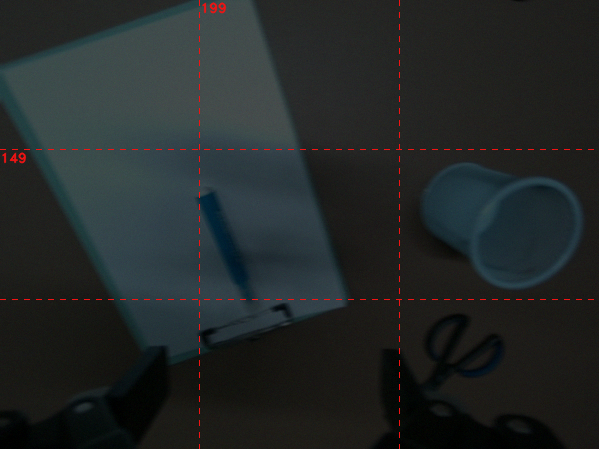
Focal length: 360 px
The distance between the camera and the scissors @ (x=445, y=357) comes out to 41.3 centimeters.
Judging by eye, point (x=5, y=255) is 33.7 centimeters from the camera.
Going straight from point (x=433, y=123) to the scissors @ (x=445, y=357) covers 26.1 centimeters.
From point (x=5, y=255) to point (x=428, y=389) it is 46.7 centimeters.
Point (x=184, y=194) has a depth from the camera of 33.6 centimeters.
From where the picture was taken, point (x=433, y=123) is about 34.1 centimeters away.
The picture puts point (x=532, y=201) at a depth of 31.4 centimeters.
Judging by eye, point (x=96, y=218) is 33.4 centimeters from the camera.
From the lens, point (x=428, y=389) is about 42.5 centimeters away.
